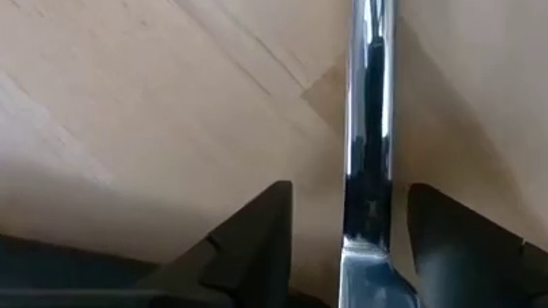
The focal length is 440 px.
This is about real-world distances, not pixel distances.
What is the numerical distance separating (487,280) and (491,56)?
65mm

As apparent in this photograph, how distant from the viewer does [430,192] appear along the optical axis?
0.10 m

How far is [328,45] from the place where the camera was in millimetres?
111

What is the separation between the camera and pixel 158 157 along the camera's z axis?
0.12 m

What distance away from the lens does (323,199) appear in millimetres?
119

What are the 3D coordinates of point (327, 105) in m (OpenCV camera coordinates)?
(0.014, -0.013, 0.114)

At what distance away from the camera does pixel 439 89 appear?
0.11 m

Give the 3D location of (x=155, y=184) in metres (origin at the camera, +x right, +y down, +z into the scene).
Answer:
(-0.032, 0.008, 0.123)

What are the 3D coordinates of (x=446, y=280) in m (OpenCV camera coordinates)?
(0.032, 0.024, 0.081)

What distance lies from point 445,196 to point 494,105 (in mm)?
34

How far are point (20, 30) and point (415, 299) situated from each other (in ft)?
0.40

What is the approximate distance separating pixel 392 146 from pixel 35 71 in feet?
0.31

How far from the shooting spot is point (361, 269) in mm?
105

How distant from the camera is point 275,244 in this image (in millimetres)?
82

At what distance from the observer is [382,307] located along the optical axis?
4.14 inches

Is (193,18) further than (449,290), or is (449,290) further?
(193,18)

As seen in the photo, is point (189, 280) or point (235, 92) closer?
point (189, 280)

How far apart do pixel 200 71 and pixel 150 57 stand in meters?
0.01

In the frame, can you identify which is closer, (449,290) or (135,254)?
(449,290)

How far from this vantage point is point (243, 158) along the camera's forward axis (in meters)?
0.12

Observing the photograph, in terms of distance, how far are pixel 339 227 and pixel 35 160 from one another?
0.279 feet
